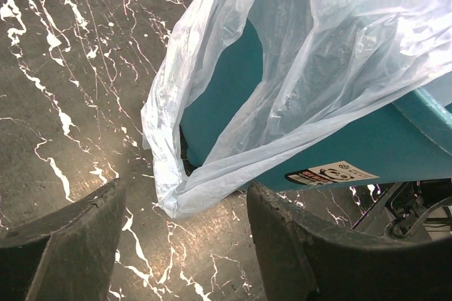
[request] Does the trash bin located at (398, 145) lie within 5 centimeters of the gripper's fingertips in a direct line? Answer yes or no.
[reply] No.
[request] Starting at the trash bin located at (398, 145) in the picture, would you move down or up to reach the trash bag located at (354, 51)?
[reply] Up.
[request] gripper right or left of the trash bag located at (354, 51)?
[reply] Left.
